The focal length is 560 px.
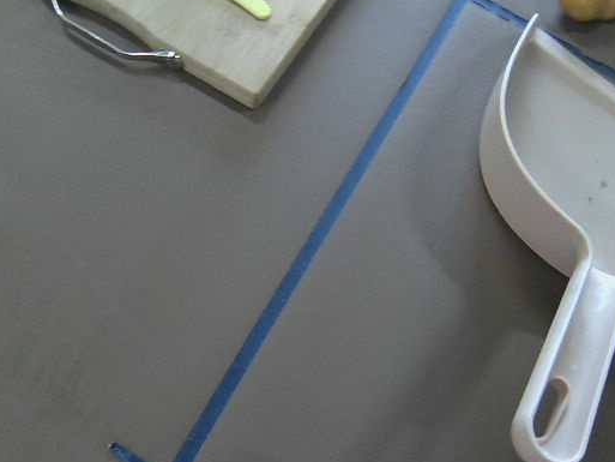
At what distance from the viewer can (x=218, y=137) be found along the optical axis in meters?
0.372

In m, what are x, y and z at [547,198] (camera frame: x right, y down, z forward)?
(0.135, -0.018, 0.316)

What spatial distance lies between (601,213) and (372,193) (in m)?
0.160

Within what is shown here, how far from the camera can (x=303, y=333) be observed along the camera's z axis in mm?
337

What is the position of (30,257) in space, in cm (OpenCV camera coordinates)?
(-16.6, 1.6, 33.1)

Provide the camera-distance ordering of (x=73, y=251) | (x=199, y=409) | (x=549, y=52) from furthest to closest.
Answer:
1. (x=549, y=52)
2. (x=73, y=251)
3. (x=199, y=409)

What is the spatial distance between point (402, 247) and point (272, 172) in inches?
3.86

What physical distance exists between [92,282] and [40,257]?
3.5 cm

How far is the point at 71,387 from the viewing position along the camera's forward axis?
31.1cm

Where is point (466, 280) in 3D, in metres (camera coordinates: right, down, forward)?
(0.103, 0.032, 0.361)

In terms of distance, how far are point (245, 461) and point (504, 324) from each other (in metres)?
0.180

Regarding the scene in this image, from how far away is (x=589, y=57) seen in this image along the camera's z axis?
433 mm

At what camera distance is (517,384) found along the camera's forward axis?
34.2cm

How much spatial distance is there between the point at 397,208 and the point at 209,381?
16.3 cm

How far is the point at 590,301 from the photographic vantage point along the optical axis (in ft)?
0.980

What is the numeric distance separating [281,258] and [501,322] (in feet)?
0.478

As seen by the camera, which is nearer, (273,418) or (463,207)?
(273,418)

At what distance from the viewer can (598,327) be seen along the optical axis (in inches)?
11.43

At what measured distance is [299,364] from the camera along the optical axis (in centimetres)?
33.0

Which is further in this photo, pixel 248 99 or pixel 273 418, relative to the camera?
pixel 248 99

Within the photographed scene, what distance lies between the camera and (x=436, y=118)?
15.66 inches

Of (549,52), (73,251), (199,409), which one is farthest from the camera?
(549,52)
